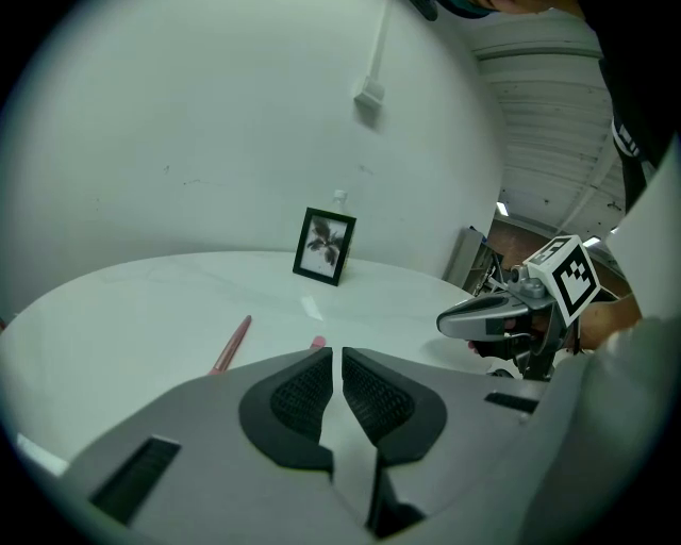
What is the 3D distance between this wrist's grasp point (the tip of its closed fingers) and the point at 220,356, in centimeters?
14.7

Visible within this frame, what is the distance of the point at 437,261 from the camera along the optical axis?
3.230ft

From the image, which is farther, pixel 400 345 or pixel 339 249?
pixel 339 249

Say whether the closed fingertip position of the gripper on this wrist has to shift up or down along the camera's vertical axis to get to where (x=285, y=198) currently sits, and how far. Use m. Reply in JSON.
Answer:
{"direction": "up", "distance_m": 0.257}

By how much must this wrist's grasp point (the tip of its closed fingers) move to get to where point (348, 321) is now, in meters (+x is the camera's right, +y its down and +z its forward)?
(0.009, 0.035, 0.146)

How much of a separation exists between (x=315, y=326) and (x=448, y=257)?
3.882 feet

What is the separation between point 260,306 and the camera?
24.1 centimetres

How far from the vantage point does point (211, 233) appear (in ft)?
1.221

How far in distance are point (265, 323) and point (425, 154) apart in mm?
879

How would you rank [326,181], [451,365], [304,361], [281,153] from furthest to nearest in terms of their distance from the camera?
[326,181] → [281,153] → [451,365] → [304,361]

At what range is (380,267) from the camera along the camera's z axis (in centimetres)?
57.1

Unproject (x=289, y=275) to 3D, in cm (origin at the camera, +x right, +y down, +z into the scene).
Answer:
(-11.2, 1.6, 36.4)

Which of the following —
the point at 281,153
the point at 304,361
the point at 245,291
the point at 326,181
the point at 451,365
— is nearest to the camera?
the point at 304,361

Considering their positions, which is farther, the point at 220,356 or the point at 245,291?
the point at 245,291

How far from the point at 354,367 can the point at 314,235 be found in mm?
303

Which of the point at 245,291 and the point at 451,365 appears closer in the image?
the point at 451,365

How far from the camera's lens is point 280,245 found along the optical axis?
48.6 cm

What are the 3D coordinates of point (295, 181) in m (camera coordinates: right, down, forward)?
(-0.126, -0.253, 0.429)

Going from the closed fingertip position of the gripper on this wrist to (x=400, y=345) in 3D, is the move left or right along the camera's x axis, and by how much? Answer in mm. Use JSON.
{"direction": "right", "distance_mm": 88}

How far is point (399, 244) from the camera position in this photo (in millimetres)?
734

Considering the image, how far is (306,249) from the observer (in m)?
0.362

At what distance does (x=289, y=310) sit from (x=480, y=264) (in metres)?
1.571

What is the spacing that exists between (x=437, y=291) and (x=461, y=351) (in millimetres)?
284

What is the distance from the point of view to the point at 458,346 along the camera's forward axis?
0.780 feet

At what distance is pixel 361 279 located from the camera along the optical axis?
0.433 metres

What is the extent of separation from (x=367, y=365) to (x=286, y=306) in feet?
0.675

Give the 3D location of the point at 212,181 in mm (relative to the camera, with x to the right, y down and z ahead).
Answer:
(-326, -224, 324)
